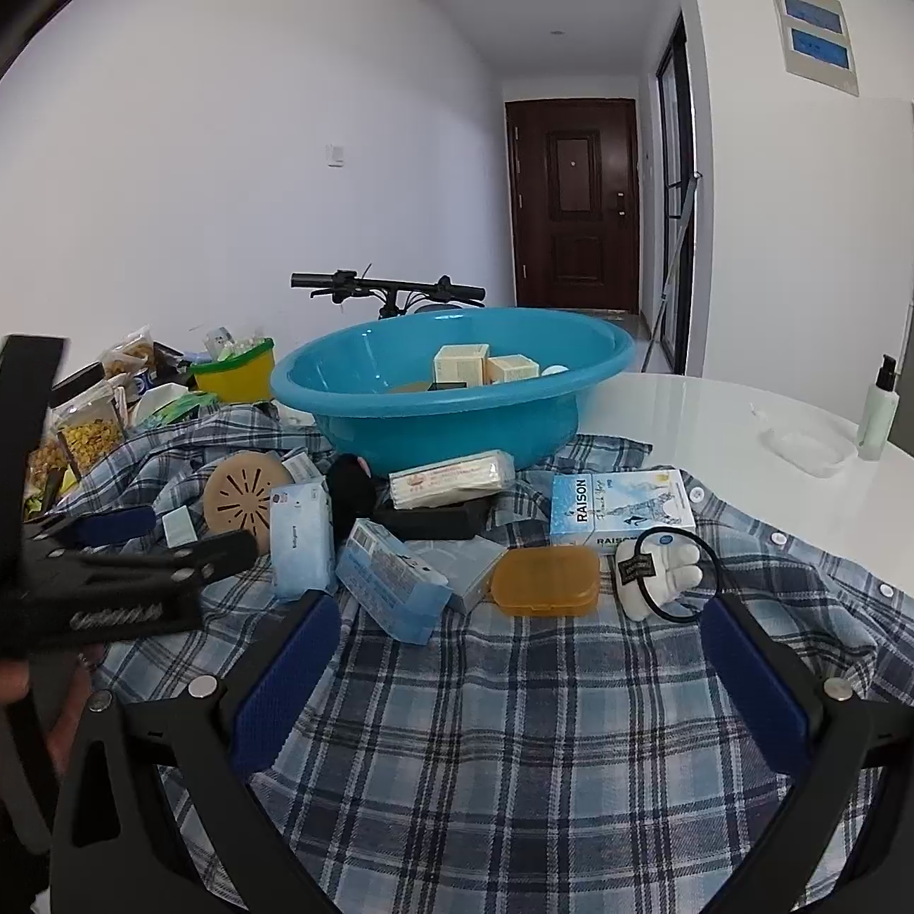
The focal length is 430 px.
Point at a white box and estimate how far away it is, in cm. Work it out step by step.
Position in the image: (454, 363)
Opposite edges: (434, 365), (484, 365)
Size in the image = 484 - 434 = 50 px
Physical size ≈ 5.8 cm
Depth = focal length × physical size / size in the image = 430 × 5.8 / 50 = 49.9 cm
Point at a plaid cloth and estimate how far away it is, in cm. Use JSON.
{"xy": [579, 766], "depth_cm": 16.1}
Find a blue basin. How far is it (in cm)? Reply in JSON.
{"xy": [341, 379], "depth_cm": 45.9}
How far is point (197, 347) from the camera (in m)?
0.757
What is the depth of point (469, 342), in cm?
54.0
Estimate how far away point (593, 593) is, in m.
0.224
